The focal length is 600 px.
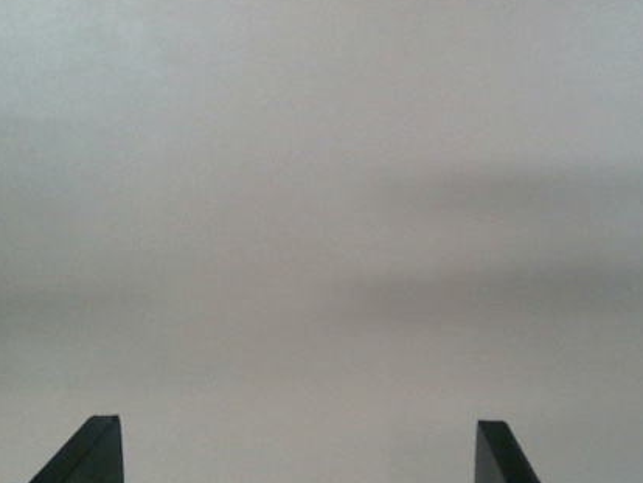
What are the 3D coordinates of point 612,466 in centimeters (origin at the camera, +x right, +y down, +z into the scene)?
(25.3, 19.5, 51.6)

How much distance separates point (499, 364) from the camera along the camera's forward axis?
49.5 centimetres

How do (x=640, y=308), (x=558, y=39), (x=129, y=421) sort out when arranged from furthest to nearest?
(x=129, y=421), (x=640, y=308), (x=558, y=39)

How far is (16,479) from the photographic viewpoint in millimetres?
530

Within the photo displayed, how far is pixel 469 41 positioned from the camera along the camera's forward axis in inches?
17.08

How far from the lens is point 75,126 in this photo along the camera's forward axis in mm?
456

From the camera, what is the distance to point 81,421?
516mm

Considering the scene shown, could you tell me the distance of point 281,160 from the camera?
459 millimetres

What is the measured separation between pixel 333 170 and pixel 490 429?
334 millimetres

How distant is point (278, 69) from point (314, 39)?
3.4 cm

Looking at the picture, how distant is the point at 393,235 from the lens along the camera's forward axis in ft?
1.545

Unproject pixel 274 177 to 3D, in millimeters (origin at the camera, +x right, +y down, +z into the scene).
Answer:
(-36, -49, 462)

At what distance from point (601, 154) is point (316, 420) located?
315 mm

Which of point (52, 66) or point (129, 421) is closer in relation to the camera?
point (52, 66)

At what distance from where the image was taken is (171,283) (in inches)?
19.07

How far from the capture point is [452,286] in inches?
18.89

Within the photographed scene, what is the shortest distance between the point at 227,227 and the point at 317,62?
14.4 cm

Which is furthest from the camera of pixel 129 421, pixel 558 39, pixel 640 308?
pixel 129 421

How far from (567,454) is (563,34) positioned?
13.69 inches

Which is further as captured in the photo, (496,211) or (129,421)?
(129,421)

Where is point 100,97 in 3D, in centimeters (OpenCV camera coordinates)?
(-16.5, -10.8, 45.1)

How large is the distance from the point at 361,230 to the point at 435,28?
6.36 inches

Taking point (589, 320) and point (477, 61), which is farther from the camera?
point (589, 320)
